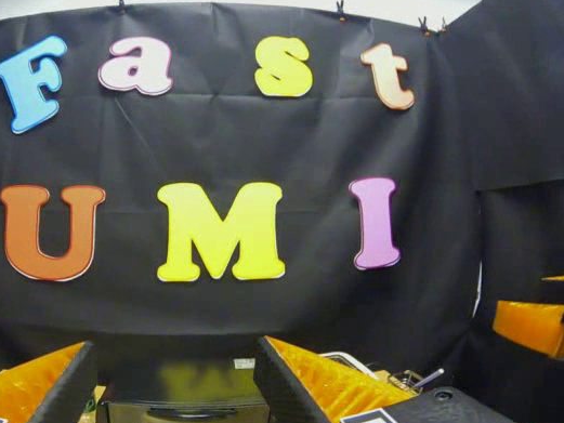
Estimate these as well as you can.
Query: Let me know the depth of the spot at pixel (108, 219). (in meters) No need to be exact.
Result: 0.80
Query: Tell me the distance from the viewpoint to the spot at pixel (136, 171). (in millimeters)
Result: 839
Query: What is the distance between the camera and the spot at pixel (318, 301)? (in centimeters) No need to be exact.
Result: 91
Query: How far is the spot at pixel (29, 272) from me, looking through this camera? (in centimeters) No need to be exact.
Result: 71
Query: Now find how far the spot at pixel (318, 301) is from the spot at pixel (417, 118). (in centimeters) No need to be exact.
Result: 69
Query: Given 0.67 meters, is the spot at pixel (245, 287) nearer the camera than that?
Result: No
